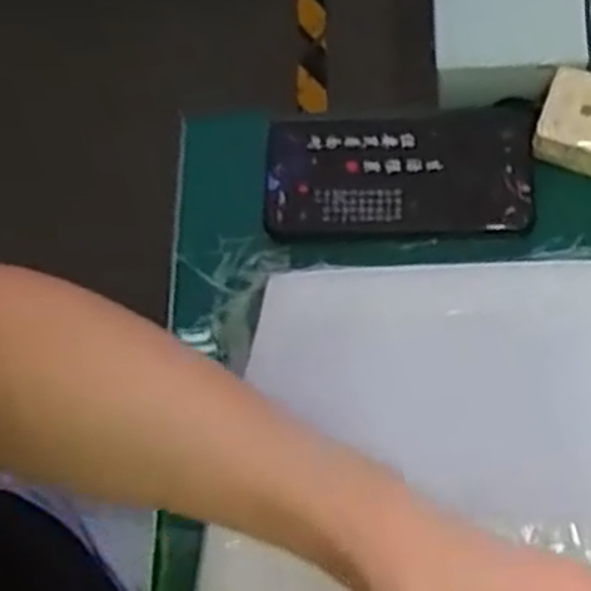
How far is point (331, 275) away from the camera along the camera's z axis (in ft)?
1.795

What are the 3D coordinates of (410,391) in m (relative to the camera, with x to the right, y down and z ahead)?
(0.067, 0.054, 0.552)

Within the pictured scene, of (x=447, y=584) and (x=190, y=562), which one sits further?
(x=190, y=562)

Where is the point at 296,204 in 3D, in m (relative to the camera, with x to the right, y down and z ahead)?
(0.001, -0.053, 0.554)

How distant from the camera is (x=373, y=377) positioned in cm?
55.2

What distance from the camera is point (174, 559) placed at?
51.7 cm

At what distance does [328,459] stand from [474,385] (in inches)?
6.81

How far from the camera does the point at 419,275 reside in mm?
538

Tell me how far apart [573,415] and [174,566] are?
9.01 inches

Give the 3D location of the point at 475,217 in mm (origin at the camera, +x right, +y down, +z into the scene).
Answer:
(104, -45, 542)

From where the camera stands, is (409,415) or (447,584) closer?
(447,584)

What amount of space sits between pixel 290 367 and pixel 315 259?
0.064 metres

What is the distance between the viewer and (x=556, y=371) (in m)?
0.536

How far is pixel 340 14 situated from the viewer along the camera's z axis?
1.717 metres

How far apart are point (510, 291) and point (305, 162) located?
145 millimetres

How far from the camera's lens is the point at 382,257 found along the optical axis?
0.556 metres

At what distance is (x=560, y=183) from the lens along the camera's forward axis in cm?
53.9

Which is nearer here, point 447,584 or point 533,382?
point 447,584

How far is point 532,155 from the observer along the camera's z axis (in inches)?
21.35

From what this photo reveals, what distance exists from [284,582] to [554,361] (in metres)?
0.186

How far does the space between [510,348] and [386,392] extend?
0.075 meters
